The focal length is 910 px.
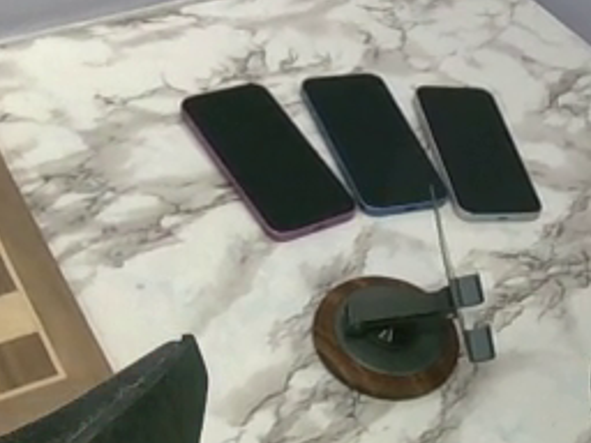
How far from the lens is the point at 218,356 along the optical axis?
1.783ft

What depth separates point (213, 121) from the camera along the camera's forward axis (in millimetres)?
680

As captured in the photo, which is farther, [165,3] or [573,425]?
[165,3]

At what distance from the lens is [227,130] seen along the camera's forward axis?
674 millimetres

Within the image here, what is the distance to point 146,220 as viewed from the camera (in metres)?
0.611

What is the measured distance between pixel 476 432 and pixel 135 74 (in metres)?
0.376

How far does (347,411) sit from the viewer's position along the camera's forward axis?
0.529 meters

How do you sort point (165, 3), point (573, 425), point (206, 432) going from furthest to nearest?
point (165, 3) > point (573, 425) > point (206, 432)

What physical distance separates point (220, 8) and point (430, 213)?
0.905 feet

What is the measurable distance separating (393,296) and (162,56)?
0.294m

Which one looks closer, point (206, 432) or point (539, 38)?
point (206, 432)

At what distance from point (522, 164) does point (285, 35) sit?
0.762 ft

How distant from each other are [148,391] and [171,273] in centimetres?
45.9

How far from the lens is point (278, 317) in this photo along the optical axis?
57.1cm

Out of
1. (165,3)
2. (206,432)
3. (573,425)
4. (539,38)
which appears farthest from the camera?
(539,38)

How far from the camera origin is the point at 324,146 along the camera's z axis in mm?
691

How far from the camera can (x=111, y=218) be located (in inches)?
23.94

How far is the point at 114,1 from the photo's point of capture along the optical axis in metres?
0.765

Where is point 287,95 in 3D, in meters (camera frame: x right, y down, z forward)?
(-0.005, -0.099, 0.727)

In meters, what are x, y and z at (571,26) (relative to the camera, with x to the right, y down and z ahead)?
(0.286, -0.204, 0.917)

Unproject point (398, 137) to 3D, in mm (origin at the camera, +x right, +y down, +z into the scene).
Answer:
(81, -65, 703)

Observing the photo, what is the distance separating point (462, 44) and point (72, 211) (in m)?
0.398
